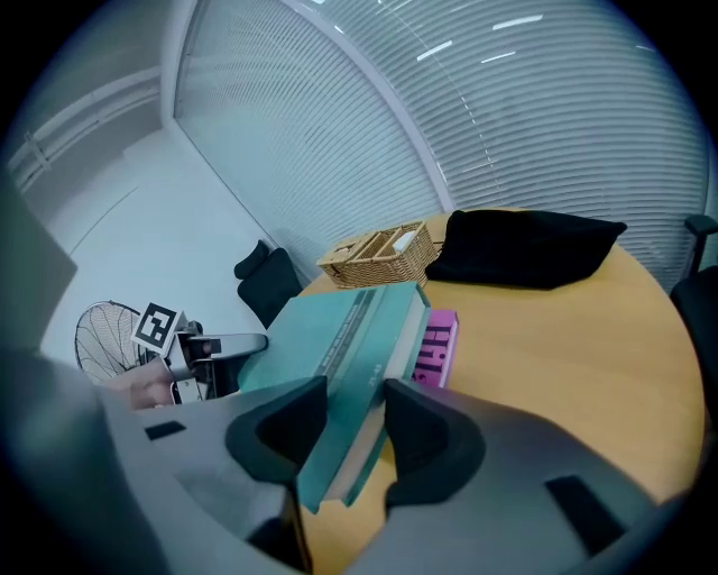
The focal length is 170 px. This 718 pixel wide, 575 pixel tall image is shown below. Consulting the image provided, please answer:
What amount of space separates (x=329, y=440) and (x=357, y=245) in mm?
371

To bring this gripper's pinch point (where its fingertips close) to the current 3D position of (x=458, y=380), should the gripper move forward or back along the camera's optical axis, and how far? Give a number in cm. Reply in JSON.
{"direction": "forward", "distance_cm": 5.6}

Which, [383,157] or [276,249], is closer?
[383,157]

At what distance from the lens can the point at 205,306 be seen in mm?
942

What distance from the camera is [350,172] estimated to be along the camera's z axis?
0.559 meters

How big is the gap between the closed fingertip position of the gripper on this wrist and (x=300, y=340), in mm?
65

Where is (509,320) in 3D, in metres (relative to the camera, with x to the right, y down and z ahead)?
(0.186, 0.039, 0.169)

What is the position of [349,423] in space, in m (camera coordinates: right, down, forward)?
(-0.007, 0.085, 0.091)

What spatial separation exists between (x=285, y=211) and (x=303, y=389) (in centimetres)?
98.4

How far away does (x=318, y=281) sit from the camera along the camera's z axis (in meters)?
0.680

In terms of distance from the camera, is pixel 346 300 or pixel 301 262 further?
pixel 301 262

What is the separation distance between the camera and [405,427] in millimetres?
71

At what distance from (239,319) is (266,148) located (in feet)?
3.653

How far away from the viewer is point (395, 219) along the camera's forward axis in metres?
0.628

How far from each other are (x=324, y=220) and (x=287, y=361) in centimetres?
76.3

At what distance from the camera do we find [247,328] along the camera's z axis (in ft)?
3.724

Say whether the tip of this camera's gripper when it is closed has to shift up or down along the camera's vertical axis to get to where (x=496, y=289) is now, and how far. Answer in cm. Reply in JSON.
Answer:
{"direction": "up", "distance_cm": 5.4}

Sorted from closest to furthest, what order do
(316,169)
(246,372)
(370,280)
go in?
(246,372)
(370,280)
(316,169)

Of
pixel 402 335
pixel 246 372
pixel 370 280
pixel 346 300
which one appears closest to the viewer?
pixel 402 335

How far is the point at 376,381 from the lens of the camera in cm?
9.9

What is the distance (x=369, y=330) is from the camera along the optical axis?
0.399 feet

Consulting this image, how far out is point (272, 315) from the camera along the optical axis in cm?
112.1

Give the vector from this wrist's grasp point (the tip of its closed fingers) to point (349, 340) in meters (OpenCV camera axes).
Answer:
(-0.001, -0.015, 0.017)

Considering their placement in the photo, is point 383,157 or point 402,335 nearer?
point 402,335

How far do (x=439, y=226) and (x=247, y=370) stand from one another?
529mm

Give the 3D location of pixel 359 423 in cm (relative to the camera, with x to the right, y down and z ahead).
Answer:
(0.0, 8.2, 8.8)

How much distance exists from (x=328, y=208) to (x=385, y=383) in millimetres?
773
